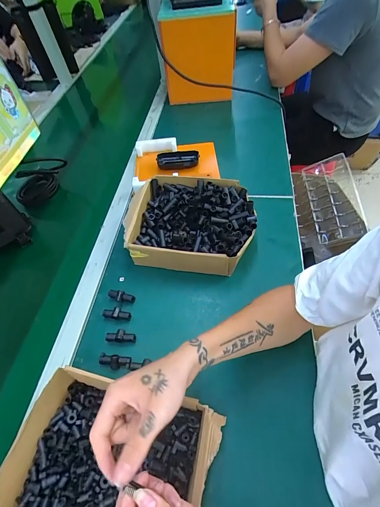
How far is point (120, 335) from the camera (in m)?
0.456
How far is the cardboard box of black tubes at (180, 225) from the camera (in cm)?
57.0
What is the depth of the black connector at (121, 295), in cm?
51.2
